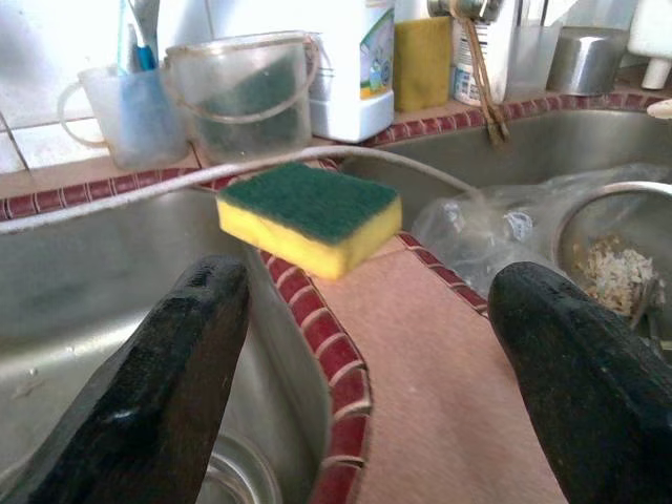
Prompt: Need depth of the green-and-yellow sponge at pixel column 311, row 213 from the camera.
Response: Roughly 0.242 metres.

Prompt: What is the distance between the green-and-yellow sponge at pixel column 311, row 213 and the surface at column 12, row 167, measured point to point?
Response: It comes to 0.318 metres.

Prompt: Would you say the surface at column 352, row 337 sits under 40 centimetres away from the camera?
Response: Yes.

